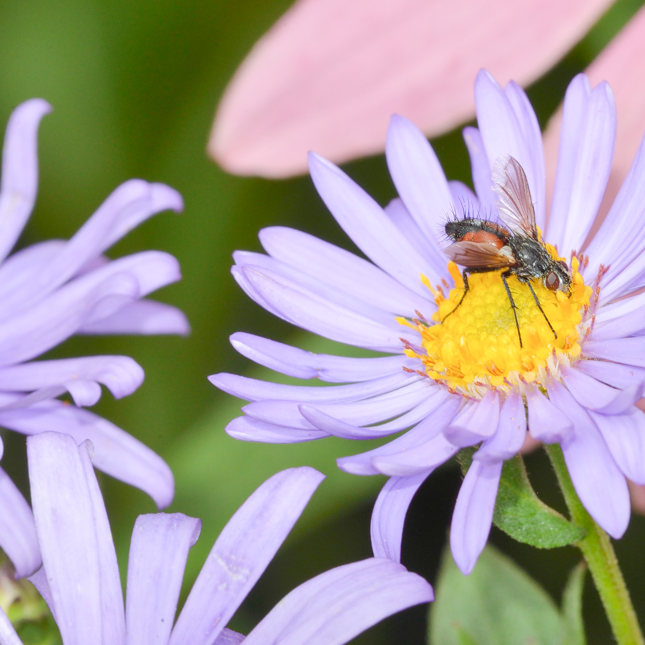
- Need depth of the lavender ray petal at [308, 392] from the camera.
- Somewhere near 9.9 centimeters.
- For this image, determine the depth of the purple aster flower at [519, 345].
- About 10.5 centimeters from the camera.
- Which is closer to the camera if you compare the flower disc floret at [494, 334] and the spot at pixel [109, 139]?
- the flower disc floret at [494, 334]
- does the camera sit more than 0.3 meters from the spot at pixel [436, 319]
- No
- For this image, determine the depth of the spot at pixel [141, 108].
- 14.2 centimeters.
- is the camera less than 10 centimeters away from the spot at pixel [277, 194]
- No
